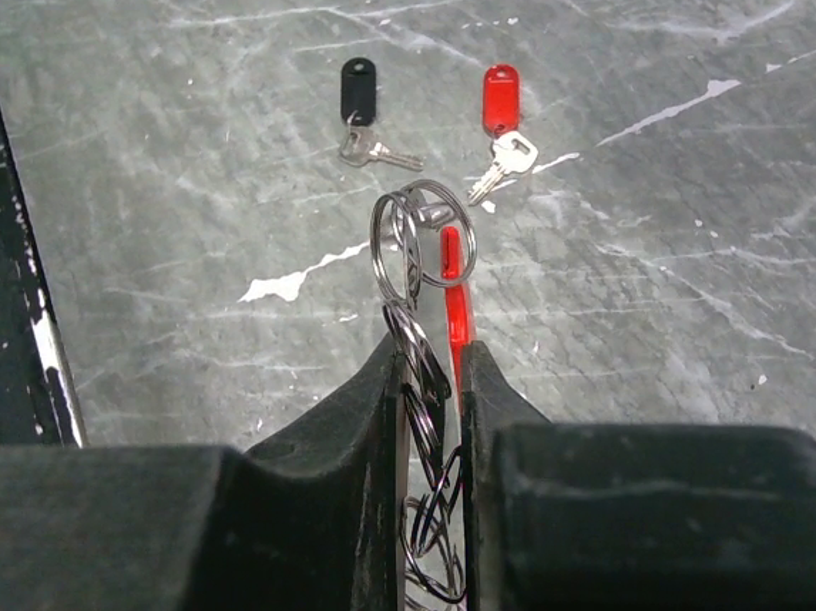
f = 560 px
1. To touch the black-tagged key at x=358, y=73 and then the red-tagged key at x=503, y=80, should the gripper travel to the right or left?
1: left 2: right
2
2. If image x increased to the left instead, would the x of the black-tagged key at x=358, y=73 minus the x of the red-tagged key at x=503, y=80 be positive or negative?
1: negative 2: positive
2
